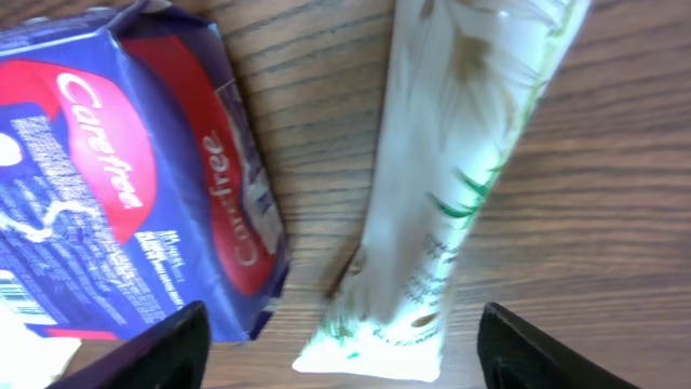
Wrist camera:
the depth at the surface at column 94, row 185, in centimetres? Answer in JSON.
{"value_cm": 10.9}
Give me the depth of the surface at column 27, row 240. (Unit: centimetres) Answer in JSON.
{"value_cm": 12.6}
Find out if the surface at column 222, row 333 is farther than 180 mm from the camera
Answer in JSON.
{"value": false}
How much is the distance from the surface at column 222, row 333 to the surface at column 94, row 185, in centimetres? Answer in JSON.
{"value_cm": 6.9}
